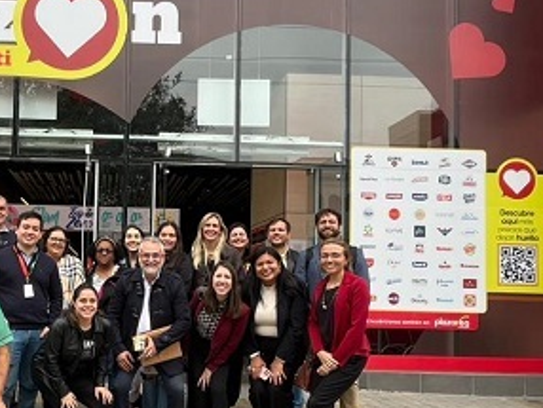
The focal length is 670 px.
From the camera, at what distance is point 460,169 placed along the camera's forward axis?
31.8 ft

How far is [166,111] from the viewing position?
30.2ft

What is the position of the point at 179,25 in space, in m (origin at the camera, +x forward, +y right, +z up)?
(9.35, -1.31, 2.44)

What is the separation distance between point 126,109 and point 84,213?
155cm

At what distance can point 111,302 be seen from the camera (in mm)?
5508

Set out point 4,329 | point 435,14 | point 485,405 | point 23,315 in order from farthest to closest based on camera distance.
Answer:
point 435,14 → point 485,405 → point 23,315 → point 4,329

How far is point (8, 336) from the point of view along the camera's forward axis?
13.7 feet

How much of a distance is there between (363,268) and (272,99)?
150 inches

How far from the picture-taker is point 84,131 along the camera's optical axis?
885 centimetres

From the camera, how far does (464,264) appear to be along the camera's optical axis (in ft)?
31.1

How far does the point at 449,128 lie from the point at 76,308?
648cm

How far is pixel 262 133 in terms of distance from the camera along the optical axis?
9.49m

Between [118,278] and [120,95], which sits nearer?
[118,278]

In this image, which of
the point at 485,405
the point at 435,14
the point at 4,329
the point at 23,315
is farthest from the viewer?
the point at 435,14

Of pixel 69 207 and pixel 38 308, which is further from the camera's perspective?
pixel 69 207

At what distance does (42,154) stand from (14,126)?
1.75 feet

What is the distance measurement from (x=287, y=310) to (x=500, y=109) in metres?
5.79

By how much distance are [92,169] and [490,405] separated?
583 cm

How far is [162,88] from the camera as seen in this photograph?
362 inches

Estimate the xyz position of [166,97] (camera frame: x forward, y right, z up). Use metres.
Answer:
(9.21, -1.47, 1.45)

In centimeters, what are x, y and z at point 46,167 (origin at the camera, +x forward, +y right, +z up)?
(936, -327, 55)

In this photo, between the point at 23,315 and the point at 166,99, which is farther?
the point at 166,99

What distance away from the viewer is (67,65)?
28.9ft
